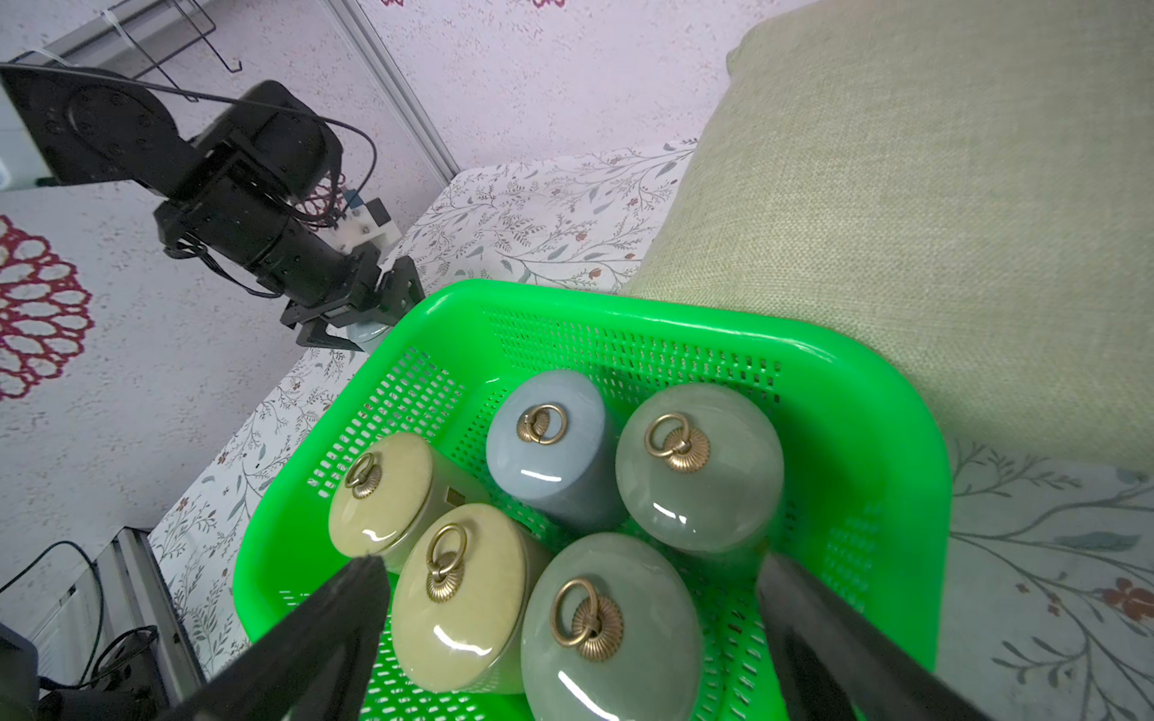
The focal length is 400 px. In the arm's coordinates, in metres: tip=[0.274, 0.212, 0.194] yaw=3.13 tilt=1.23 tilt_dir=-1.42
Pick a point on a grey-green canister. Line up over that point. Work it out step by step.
Grey-green canister: at (612, 631)
Spot straight below the gripper: (669, 646)
Gap right in the image ~ -0.020 m
Gap up in the image ~ 0.005 m
Image right, in the arm's axes = (cos(yaw), sin(yaw)) = (cos(3.13), sin(3.13)) = (-1.000, 0.012)
Image up, in the arm's axes = (-sin(yaw), cos(yaw)) = (-0.012, -1.000)
Move = gap right * image right + gap up * image up = -0.020 * (-1.000, 0.012) + 0.005 * (-0.012, -1.000) = (0.020, -0.005) m
Goal = tip + move = (0.274, 0.212) + (0.020, -0.005) = (0.294, 0.207) m
Distance to move = sqrt(0.020**2 + (-0.005)**2) = 0.021 m
Lined up already (within 0.02 m)? 0.021 >= 0.02, so no
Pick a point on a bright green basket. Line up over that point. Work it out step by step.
Bright green basket: at (687, 312)
Spot straight below the gripper: (669, 646)
Gap right in the image ~ 0.037 m
Gap up in the image ~ 0.151 m
Image right, in the arm's axes = (cos(yaw), sin(yaw)) = (cos(3.13), sin(3.13)) = (-1.000, 0.012)
Image up, in the arm's axes = (-sin(yaw), cos(yaw)) = (-0.012, -1.000)
Move = gap right * image right + gap up * image up = 0.037 * (-1.000, 0.012) + 0.151 * (-0.012, -1.000) = (-0.039, -0.151) m
Goal = tip + move = (0.274, 0.212) + (-0.039, -0.151) = (0.235, 0.061) m
Distance to move = sqrt((-0.039)**2 + (-0.151)**2) = 0.156 m
Lined up already (within 0.02 m)? 0.156 >= 0.02, so no
